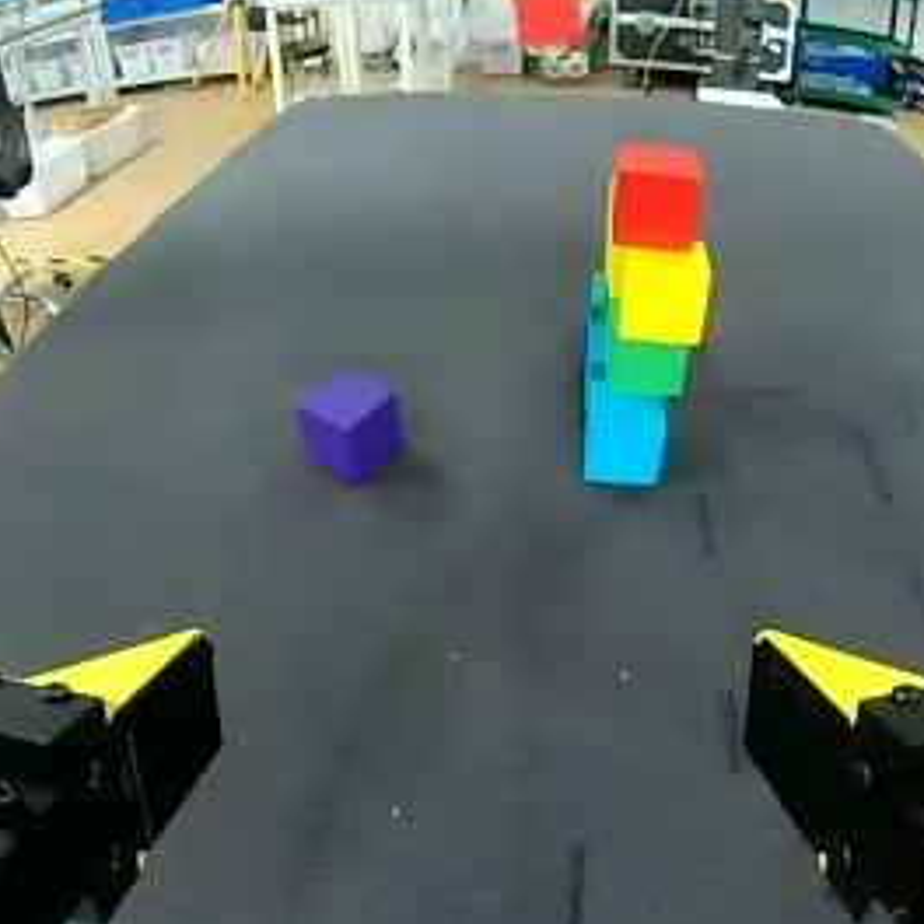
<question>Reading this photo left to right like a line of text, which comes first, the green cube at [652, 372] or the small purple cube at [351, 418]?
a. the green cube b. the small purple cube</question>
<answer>b</answer>
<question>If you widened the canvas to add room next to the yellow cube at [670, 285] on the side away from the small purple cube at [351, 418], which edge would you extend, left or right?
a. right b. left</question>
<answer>a</answer>
